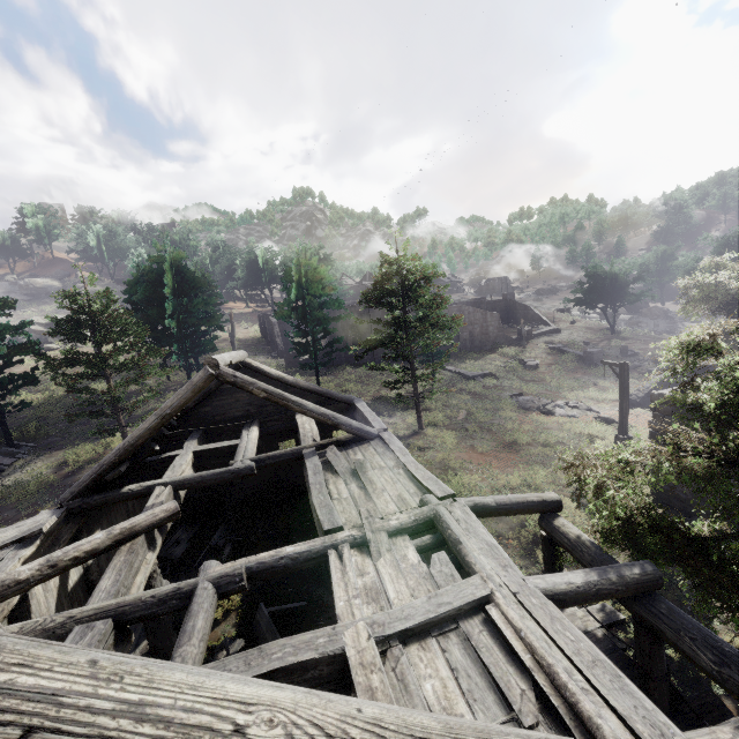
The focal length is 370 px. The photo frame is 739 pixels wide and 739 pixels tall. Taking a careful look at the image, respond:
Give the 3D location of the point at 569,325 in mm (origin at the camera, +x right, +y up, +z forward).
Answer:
(29176, 6474, 53812)

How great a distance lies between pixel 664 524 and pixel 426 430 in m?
15.2

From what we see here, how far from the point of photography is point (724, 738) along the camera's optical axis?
3.50 metres

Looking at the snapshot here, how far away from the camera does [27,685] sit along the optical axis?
166cm

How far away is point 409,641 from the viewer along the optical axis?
16.3 feet

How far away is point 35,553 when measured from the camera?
26.8 feet

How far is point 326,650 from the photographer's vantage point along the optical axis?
15.9ft

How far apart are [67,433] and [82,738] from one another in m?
28.1

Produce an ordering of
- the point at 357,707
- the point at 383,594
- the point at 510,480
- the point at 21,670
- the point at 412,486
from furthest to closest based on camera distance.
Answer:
the point at 510,480
the point at 412,486
the point at 383,594
the point at 357,707
the point at 21,670

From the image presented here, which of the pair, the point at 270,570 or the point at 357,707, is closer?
the point at 357,707

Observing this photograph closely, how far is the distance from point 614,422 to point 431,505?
19.8 meters

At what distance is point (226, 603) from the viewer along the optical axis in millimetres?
11461

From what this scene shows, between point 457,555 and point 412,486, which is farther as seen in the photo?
point 412,486

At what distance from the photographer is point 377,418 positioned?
1333 centimetres

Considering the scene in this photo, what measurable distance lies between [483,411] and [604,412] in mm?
8057

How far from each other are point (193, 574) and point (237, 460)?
4.92 meters

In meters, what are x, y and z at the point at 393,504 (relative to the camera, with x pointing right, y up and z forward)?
(0.52, -2.93, 8.04)

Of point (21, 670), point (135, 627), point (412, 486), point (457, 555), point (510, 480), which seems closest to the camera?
point (21, 670)

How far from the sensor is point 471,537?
6523 mm

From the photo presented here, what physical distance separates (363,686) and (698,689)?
9488 mm

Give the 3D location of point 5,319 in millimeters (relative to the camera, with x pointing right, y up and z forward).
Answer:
(-60142, 8292, 61000)

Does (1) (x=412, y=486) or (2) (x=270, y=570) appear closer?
(2) (x=270, y=570)

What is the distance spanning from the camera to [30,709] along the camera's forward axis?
5.31 feet
